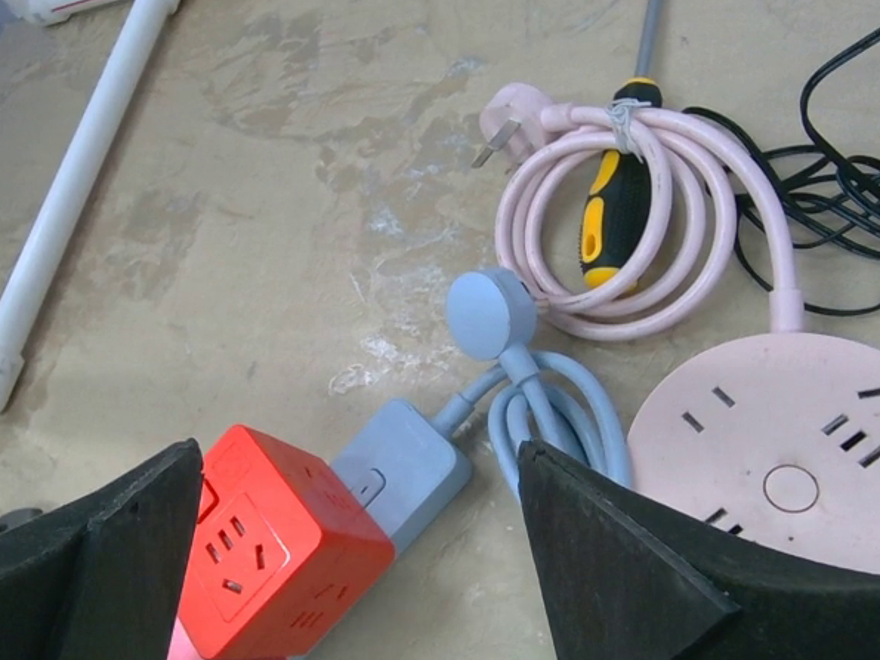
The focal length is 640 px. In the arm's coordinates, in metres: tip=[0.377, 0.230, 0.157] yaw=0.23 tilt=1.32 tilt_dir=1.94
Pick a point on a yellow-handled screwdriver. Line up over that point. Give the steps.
Yellow-handled screwdriver: pixel (620, 197)
Spot straight below the gripper: (523, 550)
Gap right in the picture: about 0.065 m
Gap up in the picture: about 0.127 m
Picture right, in the arm's axes = (cos(yaw), sin(yaw)) = (cos(0.23), sin(0.23)) = (0.974, 0.228)
Picture up, in the arm's axes = (-sin(yaw), cos(yaw)) = (-0.228, 0.974)
Move = gap right * picture right + gap up * picture up = 0.065 * (0.974, 0.228) + 0.127 * (-0.228, 0.974) = (0.034, 0.139) m
Goal = tip + move = (0.377, 0.230) + (0.034, 0.139) = (0.411, 0.369) m
Distance to move = sqrt(0.034^2 + 0.139^2) = 0.143 m
Already lined up (within 0.02 m)? 0.143 >= 0.02, so no
